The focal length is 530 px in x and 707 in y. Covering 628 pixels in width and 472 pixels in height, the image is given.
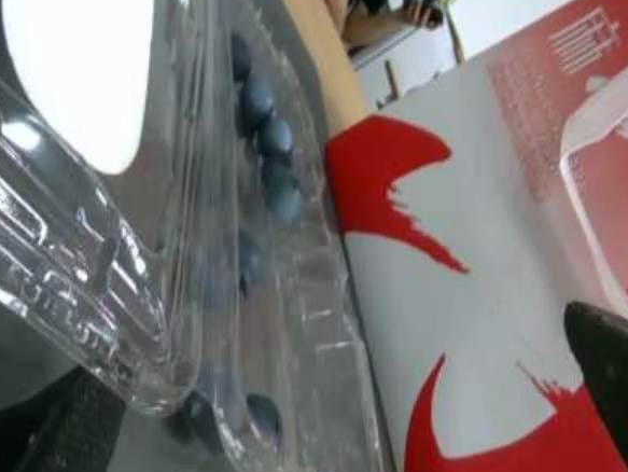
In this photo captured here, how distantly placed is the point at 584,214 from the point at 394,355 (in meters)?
0.146

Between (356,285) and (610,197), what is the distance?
0.600 ft

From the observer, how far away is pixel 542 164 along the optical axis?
370 millimetres

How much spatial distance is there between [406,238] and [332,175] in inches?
3.32

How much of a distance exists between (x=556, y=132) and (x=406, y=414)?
0.597 ft

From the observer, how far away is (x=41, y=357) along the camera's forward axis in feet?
0.393

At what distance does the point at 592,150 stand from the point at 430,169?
11.0 centimetres

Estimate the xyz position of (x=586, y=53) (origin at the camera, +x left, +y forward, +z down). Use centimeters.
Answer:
(-19.4, 38.4, -9.7)

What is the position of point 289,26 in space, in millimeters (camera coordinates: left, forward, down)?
(23, 497, -145)

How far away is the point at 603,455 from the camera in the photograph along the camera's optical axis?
0.322m

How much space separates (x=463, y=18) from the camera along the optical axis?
3057mm

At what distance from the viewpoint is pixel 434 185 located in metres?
0.404

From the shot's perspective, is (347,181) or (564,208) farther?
(347,181)

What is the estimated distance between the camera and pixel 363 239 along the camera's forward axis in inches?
16.61

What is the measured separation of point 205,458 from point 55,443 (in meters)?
0.087

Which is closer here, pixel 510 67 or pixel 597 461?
pixel 597 461

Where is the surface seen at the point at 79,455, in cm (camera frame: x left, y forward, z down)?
(4.2, 9.0, 2.9)

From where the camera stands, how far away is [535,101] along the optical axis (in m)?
0.388

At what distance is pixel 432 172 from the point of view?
408 mm

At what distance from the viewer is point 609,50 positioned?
376 millimetres
